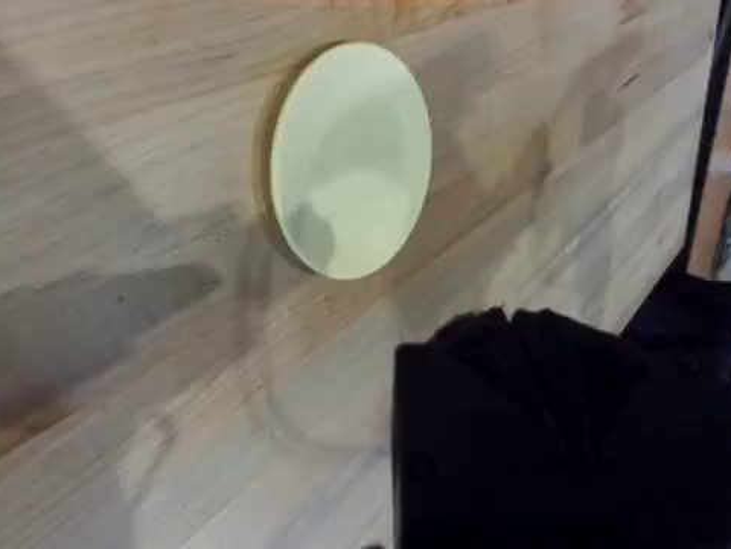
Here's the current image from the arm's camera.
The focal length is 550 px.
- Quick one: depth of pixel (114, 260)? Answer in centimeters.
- around 20 centimeters
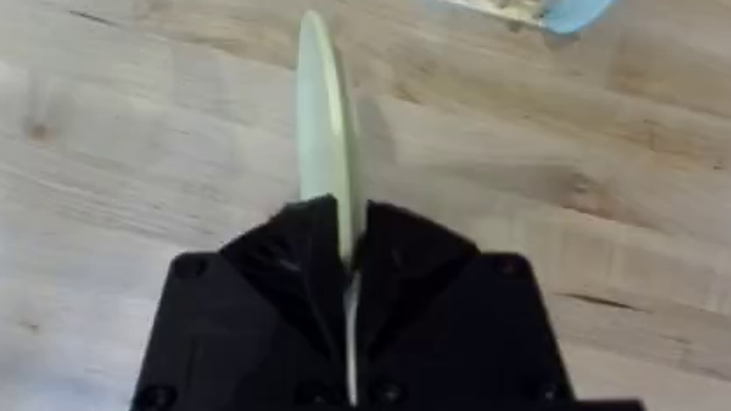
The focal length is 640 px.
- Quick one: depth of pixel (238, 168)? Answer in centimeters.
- around 43 centimeters
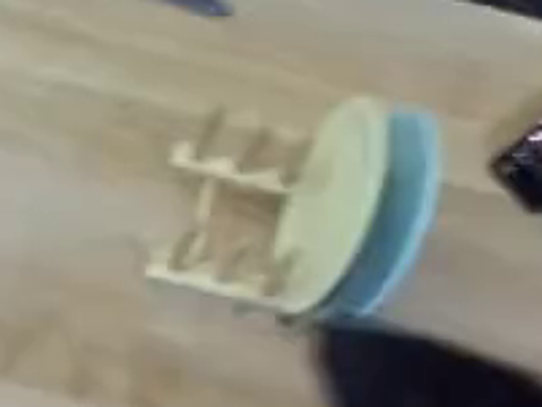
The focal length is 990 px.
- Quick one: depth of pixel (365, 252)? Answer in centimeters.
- around 49 centimeters
